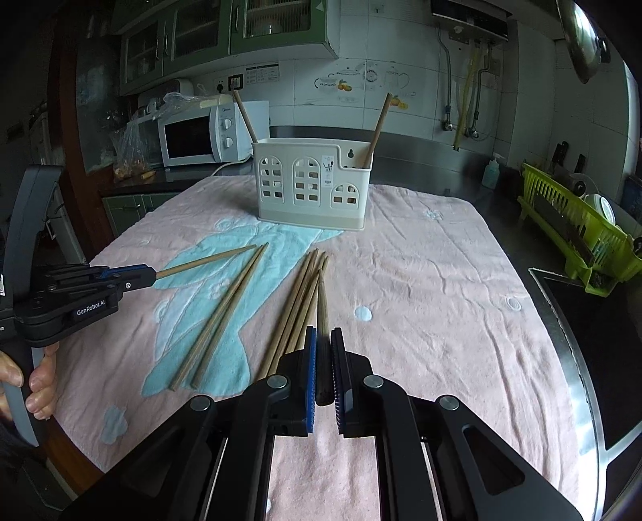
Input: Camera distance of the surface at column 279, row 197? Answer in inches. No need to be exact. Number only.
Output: 16
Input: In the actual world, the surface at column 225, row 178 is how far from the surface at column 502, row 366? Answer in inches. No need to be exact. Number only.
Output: 31
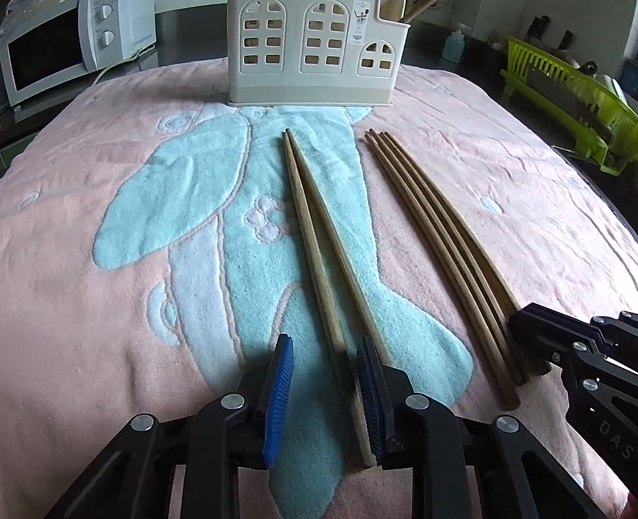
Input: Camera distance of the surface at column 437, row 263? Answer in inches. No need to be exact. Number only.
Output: 7
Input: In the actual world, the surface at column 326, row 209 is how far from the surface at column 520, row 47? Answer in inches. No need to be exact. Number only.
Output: 34
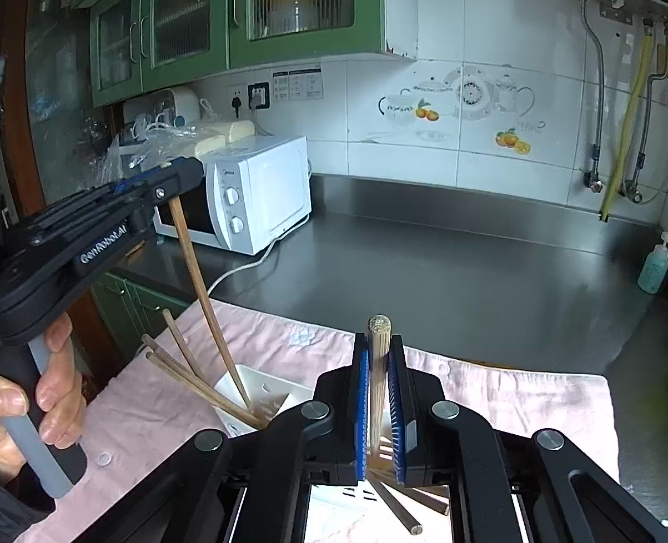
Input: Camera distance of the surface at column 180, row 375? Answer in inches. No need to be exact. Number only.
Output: 10
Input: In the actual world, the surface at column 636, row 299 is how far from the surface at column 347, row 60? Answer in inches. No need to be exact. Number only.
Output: 40
